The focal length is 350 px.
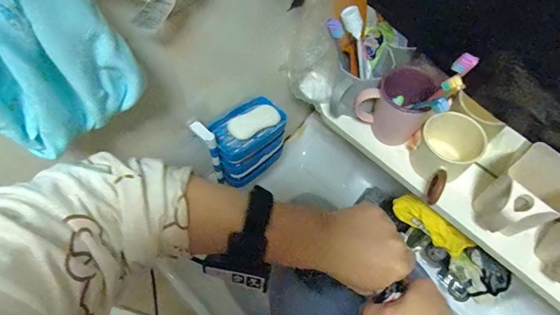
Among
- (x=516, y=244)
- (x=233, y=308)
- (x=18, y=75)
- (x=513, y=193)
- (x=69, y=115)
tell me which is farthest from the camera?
(x=233, y=308)

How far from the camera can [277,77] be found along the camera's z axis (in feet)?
1.995

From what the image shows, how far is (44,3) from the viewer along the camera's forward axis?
23.2 cm

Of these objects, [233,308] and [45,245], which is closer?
[45,245]

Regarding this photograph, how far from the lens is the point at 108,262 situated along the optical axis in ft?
0.874

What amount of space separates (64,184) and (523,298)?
0.769 metres

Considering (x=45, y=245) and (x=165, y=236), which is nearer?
(x=45, y=245)

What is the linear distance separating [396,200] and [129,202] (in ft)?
1.515

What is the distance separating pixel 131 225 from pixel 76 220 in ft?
0.131

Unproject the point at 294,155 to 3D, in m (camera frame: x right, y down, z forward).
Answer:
(0.033, -0.005, 0.817)

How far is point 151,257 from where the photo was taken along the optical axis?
0.292m

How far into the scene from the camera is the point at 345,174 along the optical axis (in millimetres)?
793

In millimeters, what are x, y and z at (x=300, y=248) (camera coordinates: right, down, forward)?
(20, 87, 332)

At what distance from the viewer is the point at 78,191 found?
264 mm

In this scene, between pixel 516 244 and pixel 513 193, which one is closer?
pixel 513 193

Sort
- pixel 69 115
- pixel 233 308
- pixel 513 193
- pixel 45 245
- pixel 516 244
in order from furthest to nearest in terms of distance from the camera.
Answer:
pixel 233 308 > pixel 516 244 > pixel 513 193 > pixel 69 115 > pixel 45 245

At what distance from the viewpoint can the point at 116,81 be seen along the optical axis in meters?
0.311

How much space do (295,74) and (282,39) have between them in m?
0.062

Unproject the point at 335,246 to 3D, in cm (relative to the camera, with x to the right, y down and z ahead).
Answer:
(5.3, 8.5, 33.4)

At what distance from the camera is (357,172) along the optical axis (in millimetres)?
787

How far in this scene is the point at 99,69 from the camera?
0.957ft

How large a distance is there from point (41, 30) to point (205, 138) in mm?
267

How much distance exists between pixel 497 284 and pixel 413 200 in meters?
0.200
